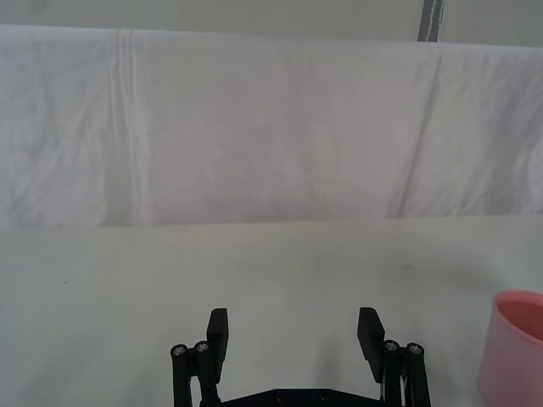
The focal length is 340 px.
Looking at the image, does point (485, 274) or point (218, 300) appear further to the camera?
point (485, 274)

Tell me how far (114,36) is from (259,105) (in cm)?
22.7

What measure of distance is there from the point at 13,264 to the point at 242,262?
1.002 feet

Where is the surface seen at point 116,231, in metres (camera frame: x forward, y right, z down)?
(0.542, -0.255, 0.044)

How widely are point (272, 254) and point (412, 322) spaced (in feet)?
0.667

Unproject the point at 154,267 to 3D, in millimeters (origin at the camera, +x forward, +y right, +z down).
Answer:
(449, -160, 86)

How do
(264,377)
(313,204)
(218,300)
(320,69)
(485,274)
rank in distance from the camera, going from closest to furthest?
1. (264,377)
2. (218,300)
3. (485,274)
4. (320,69)
5. (313,204)

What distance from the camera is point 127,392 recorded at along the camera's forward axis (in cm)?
28.1

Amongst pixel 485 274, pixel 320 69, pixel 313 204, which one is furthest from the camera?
pixel 313 204

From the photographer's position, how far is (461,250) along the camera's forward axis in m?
0.506

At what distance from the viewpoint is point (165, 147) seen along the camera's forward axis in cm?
55.1

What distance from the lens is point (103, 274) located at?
0.432m

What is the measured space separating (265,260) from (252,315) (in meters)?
0.109

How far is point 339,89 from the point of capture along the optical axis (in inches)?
21.35

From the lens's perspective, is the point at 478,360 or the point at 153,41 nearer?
the point at 478,360

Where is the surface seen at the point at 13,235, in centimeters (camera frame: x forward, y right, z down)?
(51.6, -40.4, 4.9)

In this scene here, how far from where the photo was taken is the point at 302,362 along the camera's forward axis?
1.029 ft

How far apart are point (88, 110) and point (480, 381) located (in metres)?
0.592

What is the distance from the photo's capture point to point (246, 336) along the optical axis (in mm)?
343

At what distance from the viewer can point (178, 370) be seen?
0.146 meters

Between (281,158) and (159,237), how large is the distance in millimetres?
240

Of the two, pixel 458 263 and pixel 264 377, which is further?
pixel 458 263

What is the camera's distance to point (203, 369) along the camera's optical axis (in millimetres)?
145
